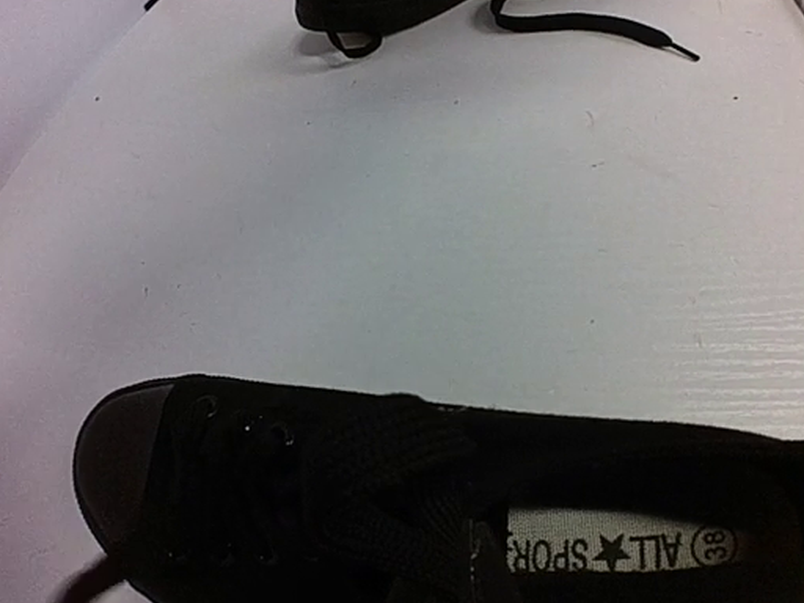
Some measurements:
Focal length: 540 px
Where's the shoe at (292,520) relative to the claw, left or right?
In the photo, the shoe at (292,520) is found to the left of the gripper.
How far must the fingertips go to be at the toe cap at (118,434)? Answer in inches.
The gap from the gripper tips to the toe cap at (118,434) is around 5.2 inches.
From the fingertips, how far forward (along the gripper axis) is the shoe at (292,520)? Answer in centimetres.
To be level with the shoe at (292,520), the gripper must still advance 2.1 centimetres.
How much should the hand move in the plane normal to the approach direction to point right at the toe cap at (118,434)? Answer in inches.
The sideways and vertical offset from the gripper's axis to the toe cap at (118,434) is 4.7 inches to the left and 1.2 inches down.
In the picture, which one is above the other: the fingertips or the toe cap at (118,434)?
The toe cap at (118,434) appears above the fingertips in the picture.
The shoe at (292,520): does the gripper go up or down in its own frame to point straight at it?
For pointing at the shoe at (292,520), the required vertical shift in gripper coordinates is down.
